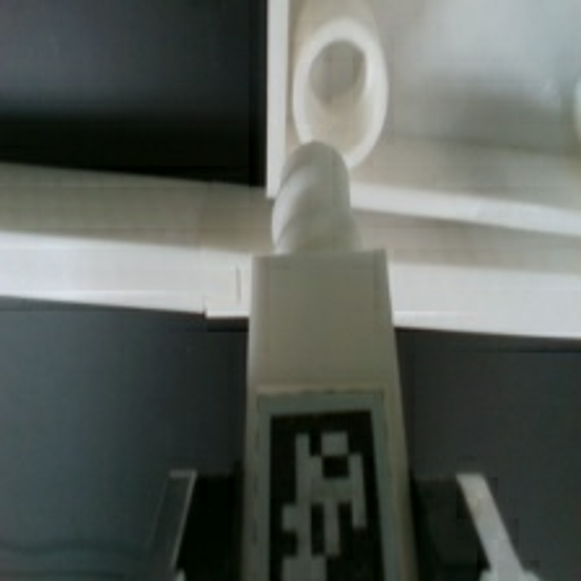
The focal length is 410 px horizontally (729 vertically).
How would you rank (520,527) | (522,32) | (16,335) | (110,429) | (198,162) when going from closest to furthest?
(522,32) < (198,162) < (16,335) < (110,429) < (520,527)

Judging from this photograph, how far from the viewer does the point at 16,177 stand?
0.594ft

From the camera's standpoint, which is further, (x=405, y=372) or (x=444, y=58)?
(x=405, y=372)

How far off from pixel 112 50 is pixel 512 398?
0.768ft

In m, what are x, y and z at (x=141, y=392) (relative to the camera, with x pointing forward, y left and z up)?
(0.245, 0.091, -0.036)

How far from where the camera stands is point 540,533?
29.1cm

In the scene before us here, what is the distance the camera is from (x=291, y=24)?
0.154 metres

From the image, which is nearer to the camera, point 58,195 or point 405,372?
point 58,195

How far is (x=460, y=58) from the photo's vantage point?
16.6 cm

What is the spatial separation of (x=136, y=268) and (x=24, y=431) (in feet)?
0.485

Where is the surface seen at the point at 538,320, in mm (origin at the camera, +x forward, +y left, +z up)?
(179, -106, -8)

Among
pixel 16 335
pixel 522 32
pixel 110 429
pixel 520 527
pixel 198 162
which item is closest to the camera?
pixel 522 32

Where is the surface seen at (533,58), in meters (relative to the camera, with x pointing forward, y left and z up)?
(0.165, -0.096, 0.051)

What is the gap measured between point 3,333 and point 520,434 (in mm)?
304

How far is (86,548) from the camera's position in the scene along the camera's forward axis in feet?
1.004

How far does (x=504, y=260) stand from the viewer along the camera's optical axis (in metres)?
0.171

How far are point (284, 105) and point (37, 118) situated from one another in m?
0.114

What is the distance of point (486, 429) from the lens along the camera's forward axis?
0.826ft

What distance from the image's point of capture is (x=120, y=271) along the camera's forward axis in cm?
17.1

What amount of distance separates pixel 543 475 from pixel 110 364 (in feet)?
0.897

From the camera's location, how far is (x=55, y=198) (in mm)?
176

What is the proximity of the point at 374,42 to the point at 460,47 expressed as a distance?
0.149ft

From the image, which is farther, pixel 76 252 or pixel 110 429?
pixel 110 429
